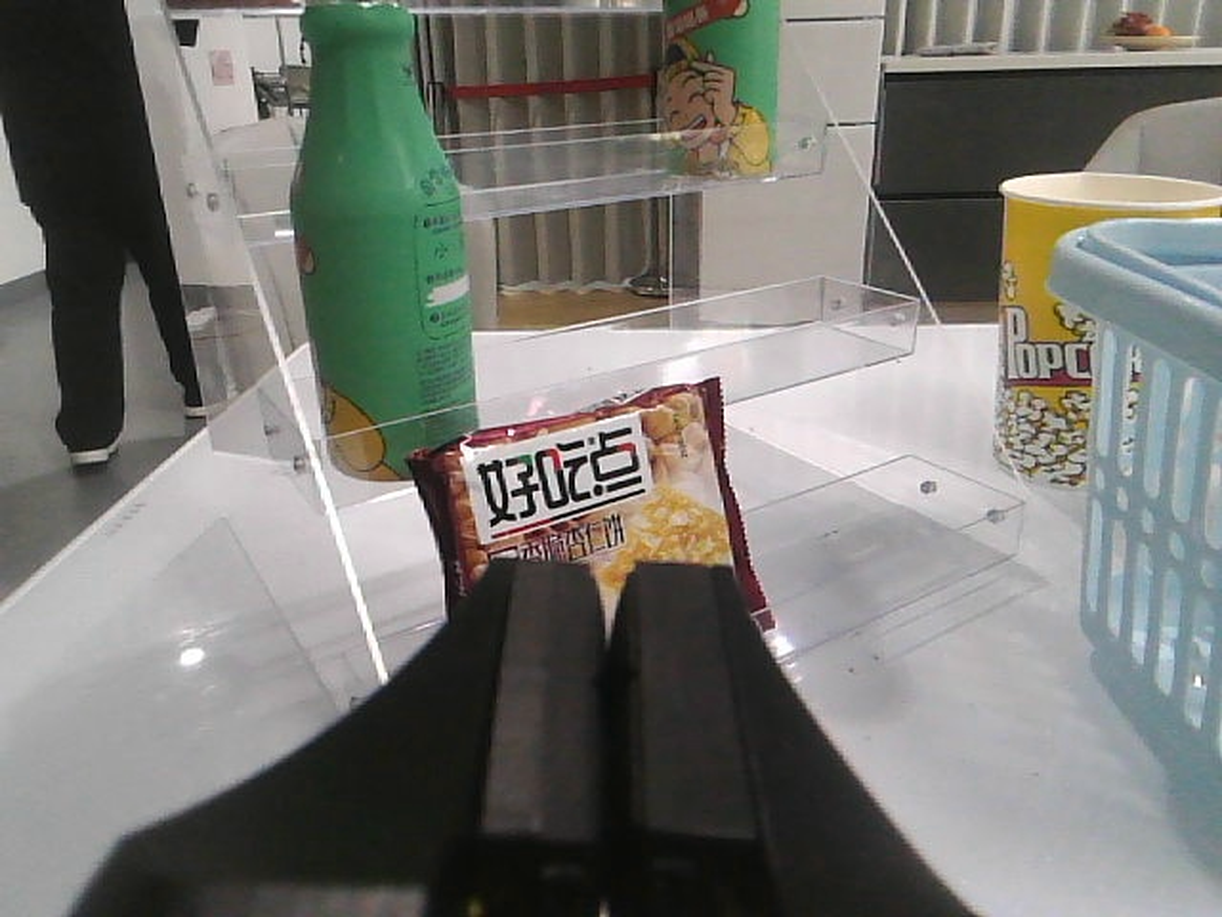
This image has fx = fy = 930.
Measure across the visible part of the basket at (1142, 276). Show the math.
Actual span ≈ 20.7 cm
Opposite edges: (1135, 220), (1135, 721)
Apparent span = 721 - 220 = 501 px
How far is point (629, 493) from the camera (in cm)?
38.5
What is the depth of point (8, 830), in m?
0.35
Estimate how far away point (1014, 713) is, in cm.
39.5
